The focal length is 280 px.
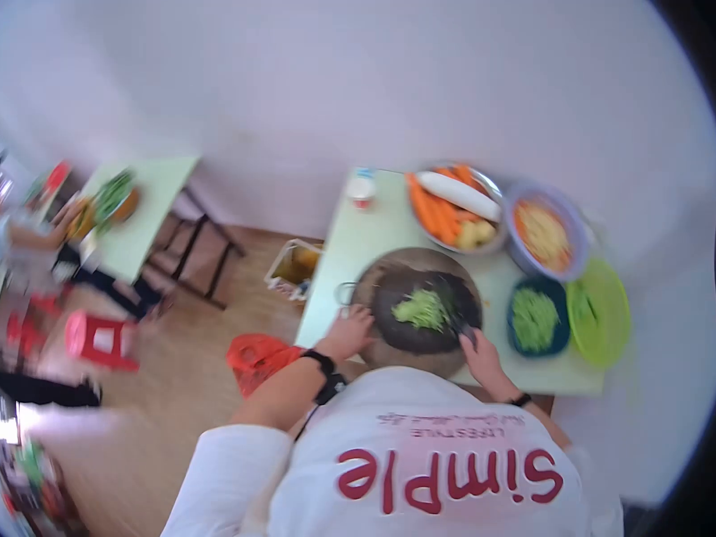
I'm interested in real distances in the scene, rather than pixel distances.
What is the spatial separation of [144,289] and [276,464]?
1524 millimetres

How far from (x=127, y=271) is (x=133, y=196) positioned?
48.4 centimetres

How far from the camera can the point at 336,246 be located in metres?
0.764

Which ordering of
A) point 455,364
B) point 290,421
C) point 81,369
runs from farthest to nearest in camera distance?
point 81,369
point 455,364
point 290,421

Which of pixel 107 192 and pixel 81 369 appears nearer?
pixel 107 192

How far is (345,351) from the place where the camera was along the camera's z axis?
49.1 centimetres

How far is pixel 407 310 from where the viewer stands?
630mm

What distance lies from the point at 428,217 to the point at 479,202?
0.155 m

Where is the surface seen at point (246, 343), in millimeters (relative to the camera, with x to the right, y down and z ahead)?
(-502, 350, 1149)

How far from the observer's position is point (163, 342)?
3.954 ft

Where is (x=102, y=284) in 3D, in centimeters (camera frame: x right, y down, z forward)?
(-126.6, 9.8, 92.7)

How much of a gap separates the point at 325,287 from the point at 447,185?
420 millimetres

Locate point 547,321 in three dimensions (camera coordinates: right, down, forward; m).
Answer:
(0.524, 0.144, 0.606)

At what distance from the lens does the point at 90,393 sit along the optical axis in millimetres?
992

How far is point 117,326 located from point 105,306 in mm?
183

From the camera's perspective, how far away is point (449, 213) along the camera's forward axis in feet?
2.292

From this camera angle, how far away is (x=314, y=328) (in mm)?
650

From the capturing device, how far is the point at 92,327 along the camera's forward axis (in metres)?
0.986

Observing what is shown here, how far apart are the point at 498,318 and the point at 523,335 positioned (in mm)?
91

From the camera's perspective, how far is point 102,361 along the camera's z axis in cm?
103.8

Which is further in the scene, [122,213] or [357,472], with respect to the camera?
[122,213]

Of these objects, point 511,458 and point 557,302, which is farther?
point 557,302

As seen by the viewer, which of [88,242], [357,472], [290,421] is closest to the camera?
[357,472]
